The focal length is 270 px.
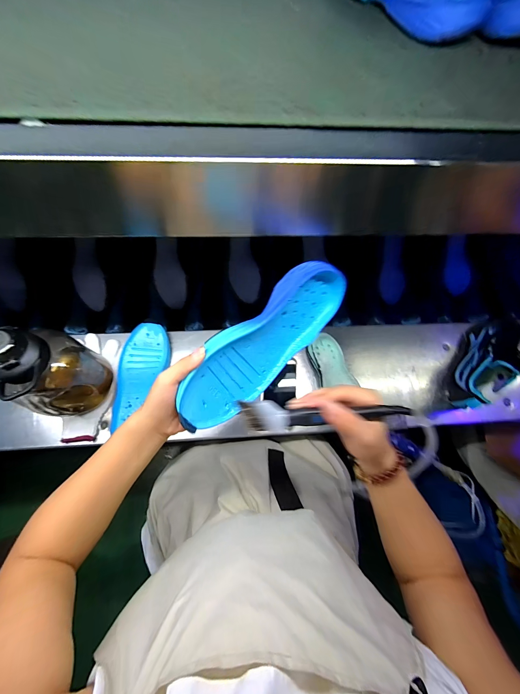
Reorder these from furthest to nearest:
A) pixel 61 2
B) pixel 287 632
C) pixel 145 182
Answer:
pixel 145 182 → pixel 61 2 → pixel 287 632

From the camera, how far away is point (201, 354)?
0.306 meters

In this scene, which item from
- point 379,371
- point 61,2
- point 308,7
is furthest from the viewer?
point 379,371

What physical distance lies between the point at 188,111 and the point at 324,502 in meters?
0.549

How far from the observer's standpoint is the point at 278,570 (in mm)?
214

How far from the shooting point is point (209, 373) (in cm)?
32.4

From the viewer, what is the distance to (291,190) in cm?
55.7

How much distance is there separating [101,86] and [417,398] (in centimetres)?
72.9

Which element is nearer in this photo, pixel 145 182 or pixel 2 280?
pixel 145 182

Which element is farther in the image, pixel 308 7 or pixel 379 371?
pixel 379 371

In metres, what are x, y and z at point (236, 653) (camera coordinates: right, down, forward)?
(-0.013, 0.174, 0.156)

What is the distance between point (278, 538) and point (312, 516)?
0.078 m

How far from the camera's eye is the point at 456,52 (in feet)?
1.075

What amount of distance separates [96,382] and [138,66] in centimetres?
46.0

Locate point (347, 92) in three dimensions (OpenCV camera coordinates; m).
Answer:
(0.093, -0.270, 0.291)

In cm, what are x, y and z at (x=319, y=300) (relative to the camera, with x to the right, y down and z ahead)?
(8.3, -6.4, 37.8)

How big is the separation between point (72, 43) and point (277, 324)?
0.376m

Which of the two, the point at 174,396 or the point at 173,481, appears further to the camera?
the point at 173,481

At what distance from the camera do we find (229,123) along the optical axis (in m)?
0.269

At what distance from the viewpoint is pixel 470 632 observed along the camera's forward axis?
264 mm

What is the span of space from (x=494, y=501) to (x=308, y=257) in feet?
2.690

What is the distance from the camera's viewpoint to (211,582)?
204mm

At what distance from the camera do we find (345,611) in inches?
7.82
